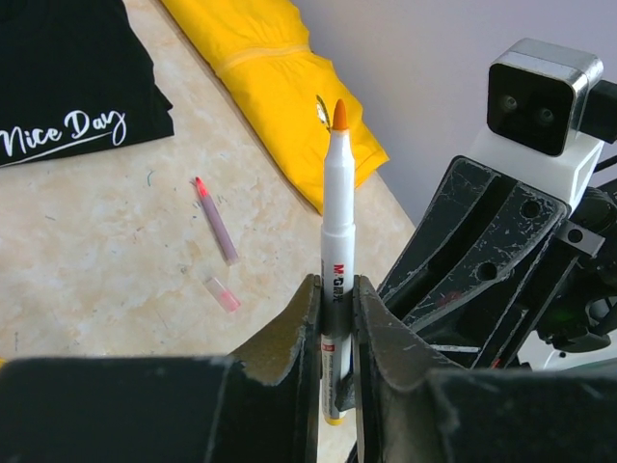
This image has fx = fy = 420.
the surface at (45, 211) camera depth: 35.5cm
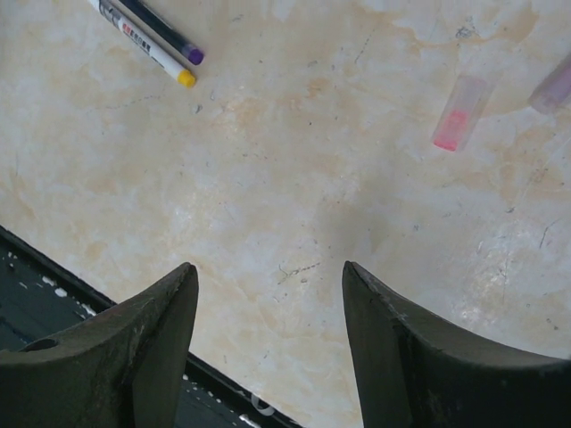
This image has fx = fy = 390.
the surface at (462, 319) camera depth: 22.5cm
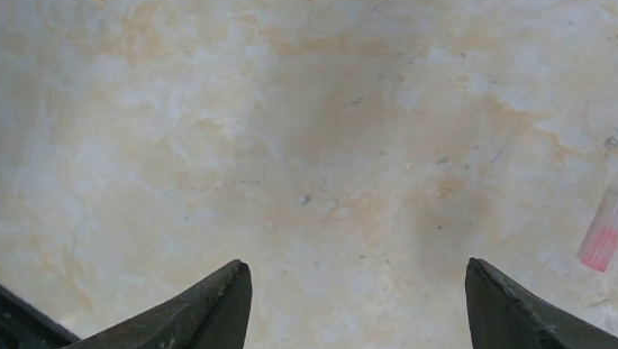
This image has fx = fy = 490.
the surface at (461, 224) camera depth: 25.7cm
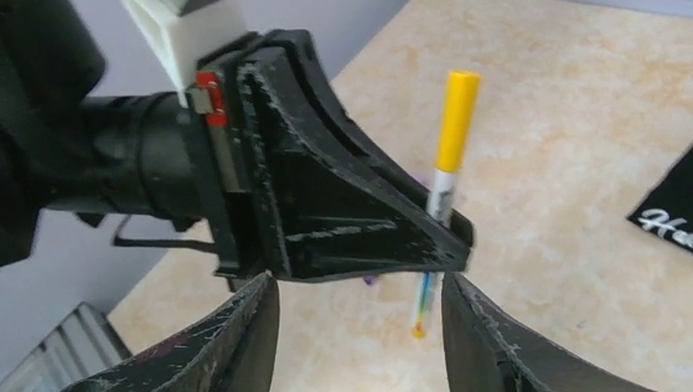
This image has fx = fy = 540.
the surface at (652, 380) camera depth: 40.0cm
